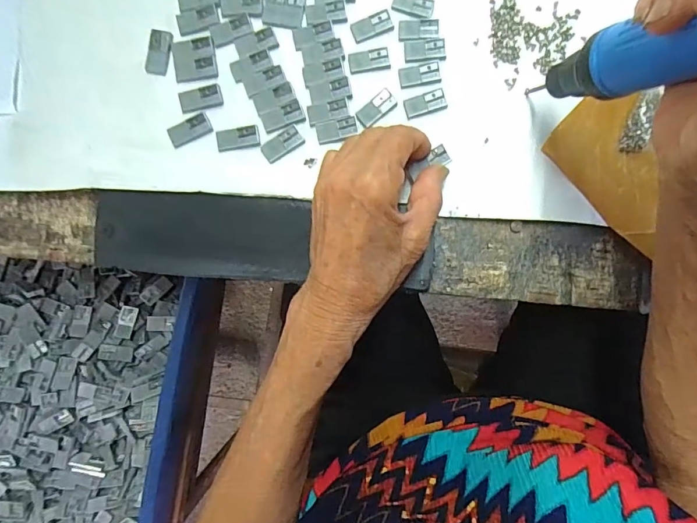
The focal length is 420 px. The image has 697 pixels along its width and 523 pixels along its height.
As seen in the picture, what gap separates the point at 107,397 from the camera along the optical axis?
396 millimetres

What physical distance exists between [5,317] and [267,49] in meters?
0.334

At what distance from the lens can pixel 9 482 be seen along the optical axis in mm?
415

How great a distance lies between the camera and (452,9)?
0.282m

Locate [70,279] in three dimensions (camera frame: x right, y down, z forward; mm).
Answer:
(-251, 17, 404)

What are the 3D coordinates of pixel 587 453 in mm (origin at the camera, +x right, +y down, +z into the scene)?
(141, 113, 241)

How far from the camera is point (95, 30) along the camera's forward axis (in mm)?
295

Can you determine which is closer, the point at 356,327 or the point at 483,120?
the point at 356,327

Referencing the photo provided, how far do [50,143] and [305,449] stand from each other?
9.96 inches

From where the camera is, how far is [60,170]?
0.929ft

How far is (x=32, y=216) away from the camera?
0.289 meters

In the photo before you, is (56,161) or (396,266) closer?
(396,266)

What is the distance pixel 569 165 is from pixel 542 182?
2.3 centimetres

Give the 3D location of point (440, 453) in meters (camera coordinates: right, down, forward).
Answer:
(0.064, 0.131, 0.286)

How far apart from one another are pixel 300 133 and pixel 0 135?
0.642 ft

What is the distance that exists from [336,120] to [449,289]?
0.439 feet

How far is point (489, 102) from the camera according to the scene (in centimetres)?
27.6

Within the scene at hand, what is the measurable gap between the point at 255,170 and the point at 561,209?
19.9 centimetres

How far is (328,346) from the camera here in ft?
0.755

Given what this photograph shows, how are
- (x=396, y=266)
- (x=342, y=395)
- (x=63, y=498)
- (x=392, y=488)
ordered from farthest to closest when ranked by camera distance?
1. (x=63, y=498)
2. (x=342, y=395)
3. (x=392, y=488)
4. (x=396, y=266)

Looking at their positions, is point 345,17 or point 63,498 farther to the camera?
point 63,498

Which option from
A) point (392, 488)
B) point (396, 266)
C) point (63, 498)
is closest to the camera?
point (396, 266)

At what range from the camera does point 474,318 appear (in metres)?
0.930
